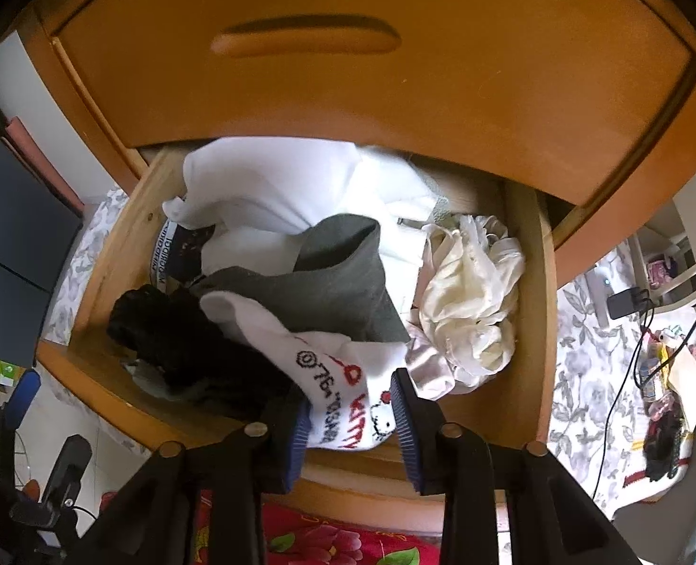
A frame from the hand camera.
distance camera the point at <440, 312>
7.3 inches
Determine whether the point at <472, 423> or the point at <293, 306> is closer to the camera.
The point at <293, 306>
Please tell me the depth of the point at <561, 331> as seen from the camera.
15.0 inches
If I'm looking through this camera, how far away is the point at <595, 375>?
13.7 inches
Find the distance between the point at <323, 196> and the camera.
6.4 inches
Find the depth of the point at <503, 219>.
10.4 inches
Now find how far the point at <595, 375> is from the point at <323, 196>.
20.6 inches
